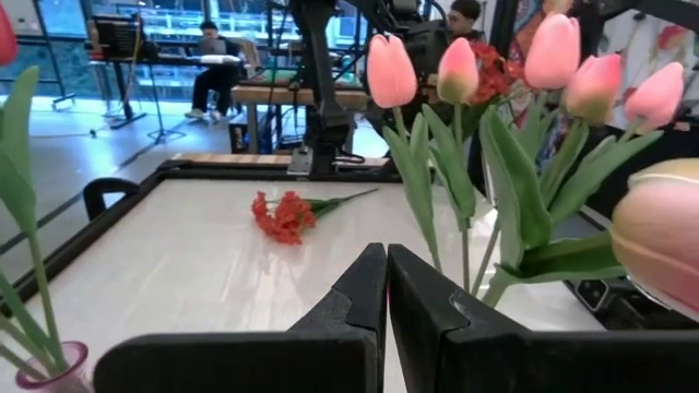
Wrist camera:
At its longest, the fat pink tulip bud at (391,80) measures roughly 0.05 m.
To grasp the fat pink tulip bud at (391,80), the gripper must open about 0.03 m.
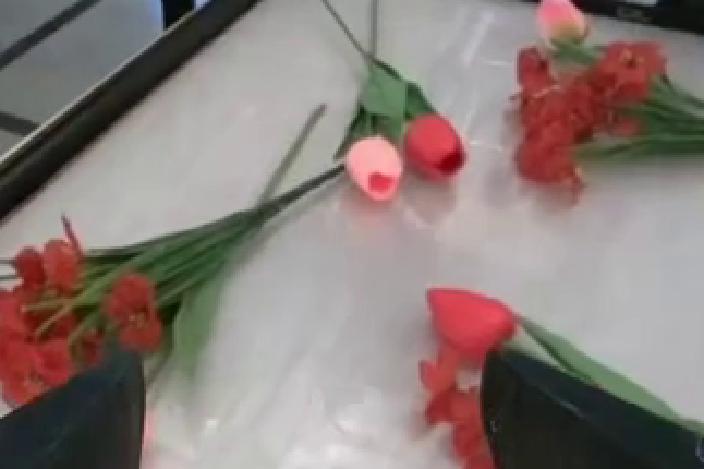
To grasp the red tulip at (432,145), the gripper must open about 0.04 m.
